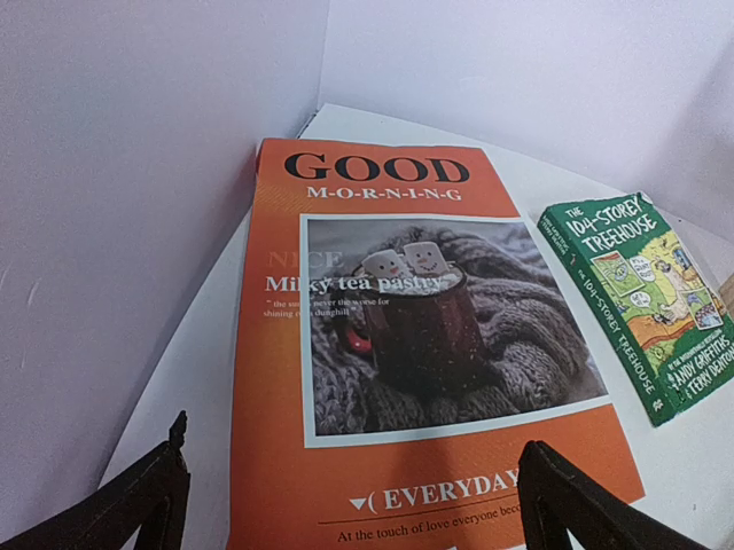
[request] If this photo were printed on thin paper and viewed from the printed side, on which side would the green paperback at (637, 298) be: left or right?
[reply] right
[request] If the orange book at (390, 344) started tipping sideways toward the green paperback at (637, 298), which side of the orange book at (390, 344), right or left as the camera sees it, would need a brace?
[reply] right
